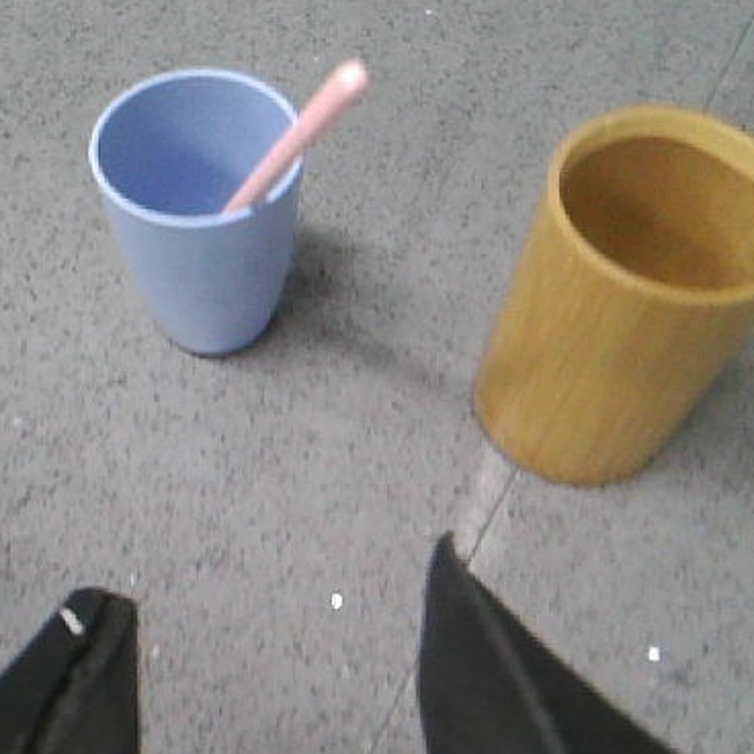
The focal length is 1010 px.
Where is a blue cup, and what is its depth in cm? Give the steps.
Position in the image: (181, 140)
Edges: (187, 69), (210, 353)
Apparent span = sqrt((210 - 187)^2 + (353 - 69)^2) = 285 px
Actual span ≈ 11.7 cm
Distance = focal length * actual span / apparent span = 1010 * 11.7 / 285 = 41.5 cm
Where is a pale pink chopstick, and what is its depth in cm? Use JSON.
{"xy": [349, 82], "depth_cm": 27.5}
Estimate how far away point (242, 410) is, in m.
0.43
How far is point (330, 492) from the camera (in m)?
0.41
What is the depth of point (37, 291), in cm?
46.7
